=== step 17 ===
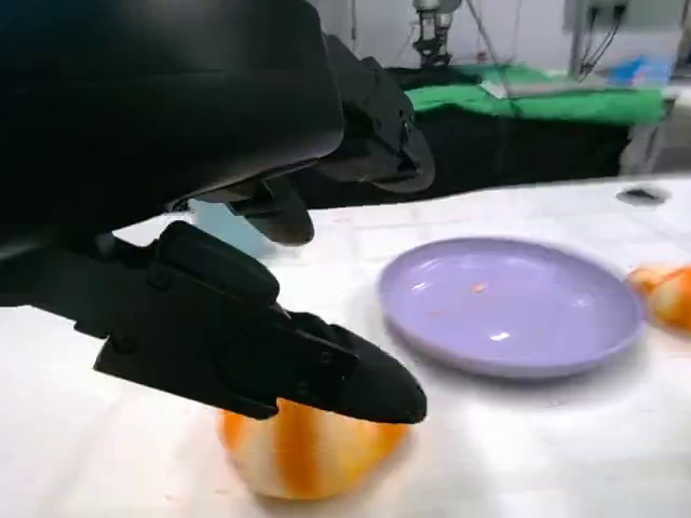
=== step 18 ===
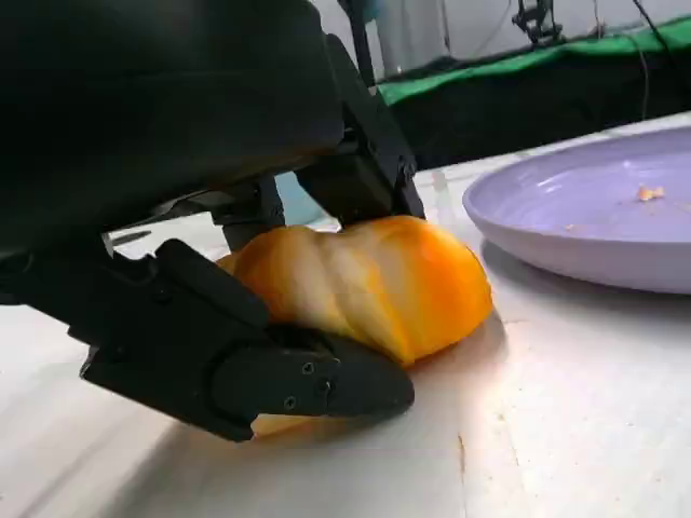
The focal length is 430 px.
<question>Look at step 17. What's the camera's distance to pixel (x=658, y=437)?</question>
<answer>~23.5 centimeters.</answer>
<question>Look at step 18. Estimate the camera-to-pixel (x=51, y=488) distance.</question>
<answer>~12.9 centimeters.</answer>
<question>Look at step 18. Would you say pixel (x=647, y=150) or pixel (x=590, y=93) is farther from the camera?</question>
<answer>Pixel (x=590, y=93).</answer>
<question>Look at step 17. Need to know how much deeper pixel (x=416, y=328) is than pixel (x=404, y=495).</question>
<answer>~11.8 centimeters.</answer>
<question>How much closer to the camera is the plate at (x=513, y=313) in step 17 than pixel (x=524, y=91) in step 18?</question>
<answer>34.8 centimeters.</answer>
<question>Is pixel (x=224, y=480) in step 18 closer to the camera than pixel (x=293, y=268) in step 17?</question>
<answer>Yep.</answer>
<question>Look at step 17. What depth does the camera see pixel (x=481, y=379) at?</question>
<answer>~28.5 centimeters.</answer>
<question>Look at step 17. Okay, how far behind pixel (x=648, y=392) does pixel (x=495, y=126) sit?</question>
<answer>~59.1 centimeters.</answer>
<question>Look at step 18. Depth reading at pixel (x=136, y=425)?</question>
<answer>~15.1 centimeters.</answer>
